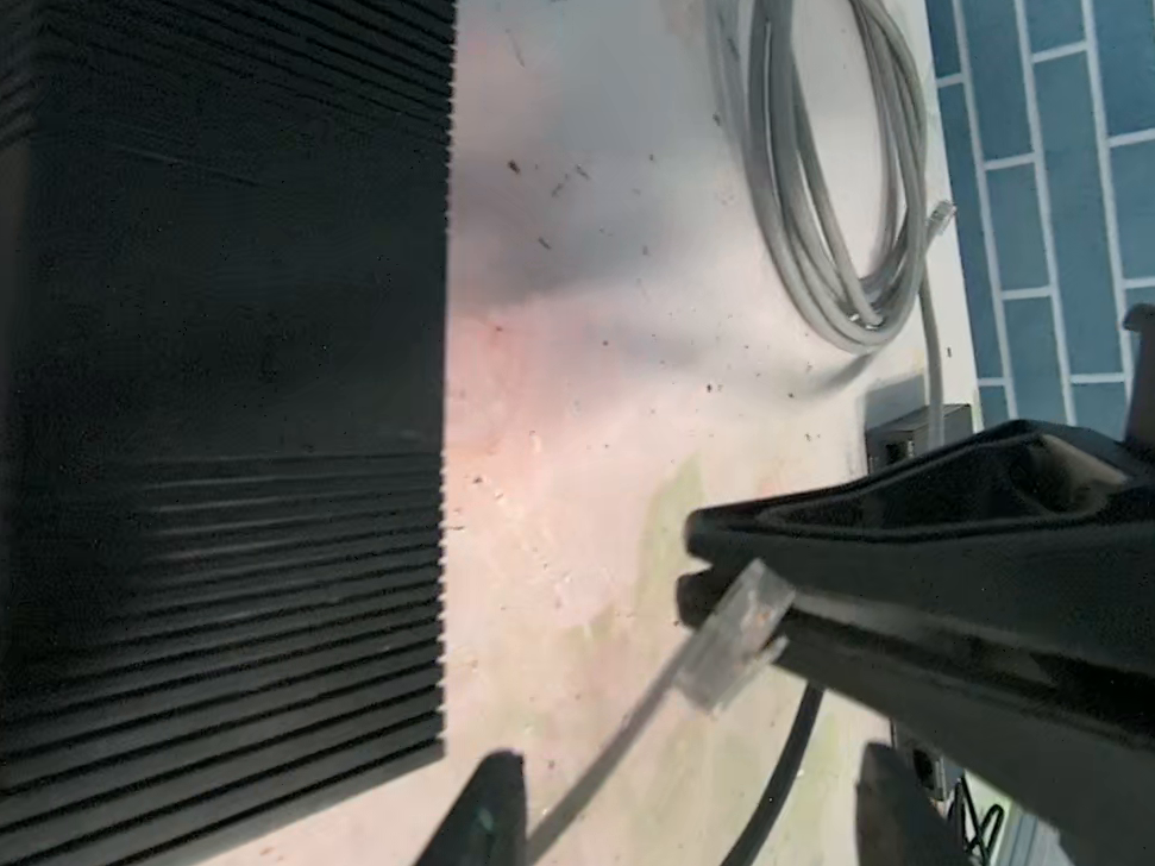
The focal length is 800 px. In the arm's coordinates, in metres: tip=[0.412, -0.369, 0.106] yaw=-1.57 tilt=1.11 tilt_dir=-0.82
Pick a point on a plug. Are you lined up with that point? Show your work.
Plug: at (735, 638)
Spot straight below the gripper: (344, 702)
Gap right in the image: about 0.021 m
Gap up in the image: about 0.011 m
Image right, in the arm's axes = (cos(yaw), sin(yaw)) = (cos(-1.57), sin(-1.57)) = (0.001, -1.000)
Image up, in the arm's axes = (-sin(yaw), cos(yaw)) = (1.000, 0.001)
Move = gap right * image right + gap up * image up = 0.021 * (0.001, -1.000) + 0.011 * (1.000, 0.001) = (0.011, -0.021) m
Target = tip + move = (0.412, -0.369) + (0.011, -0.021) = (0.423, -0.390) m
Distance to move = sqrt(0.011^2 + (-0.021)^2) = 0.024 m
Lined up (within 0.02 m)? 0.024 >= 0.02, so no
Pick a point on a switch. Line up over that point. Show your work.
Switch: at (194, 334)
Spot straight below the gripper: (344, 702)
Gap right in the image: about -0.028 m
Gap up in the image: about 0.052 m
Image right, in the arm's axes = (cos(yaw), sin(yaw)) = (cos(-1.57), sin(-1.57)) = (0.001, -1.000)
Image up, in the arm's axes = (-sin(yaw), cos(yaw)) = (1.000, 0.001)
Move = gap right * image right + gap up * image up = -0.028 * (0.001, -1.000) + 0.052 * (1.000, 0.001) = (0.052, 0.028) m
Target = tip + move = (0.412, -0.369) + (0.052, 0.028) = (0.464, -0.341) m
Distance to move = sqrt(0.052^2 + 0.028^2) = 0.059 m
Lined up already (within 0.02 m)? 0.059 >= 0.02, so no
